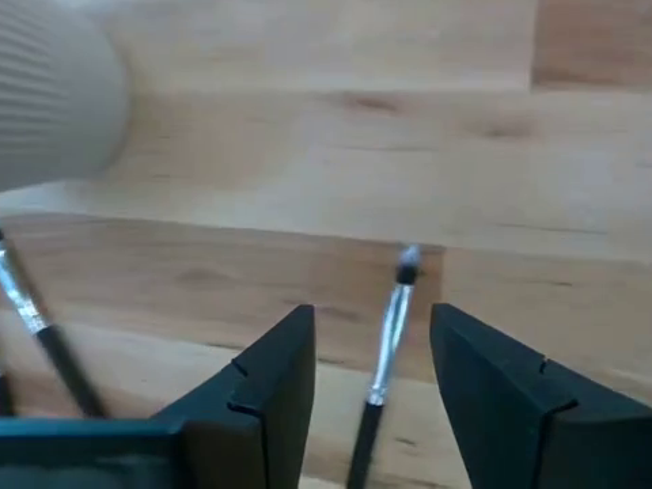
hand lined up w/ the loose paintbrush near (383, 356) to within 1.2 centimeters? Nope
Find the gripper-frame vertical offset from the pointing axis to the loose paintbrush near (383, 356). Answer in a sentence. For the arm to point straight at the loose paintbrush near (383, 356), its up/down shift in the gripper's own frame is 29 millimeters down.
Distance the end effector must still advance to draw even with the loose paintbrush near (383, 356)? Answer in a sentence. Only counting the approach direction, the loose paintbrush near (383, 356) is forward of the fingertip plane by 26 millimeters.
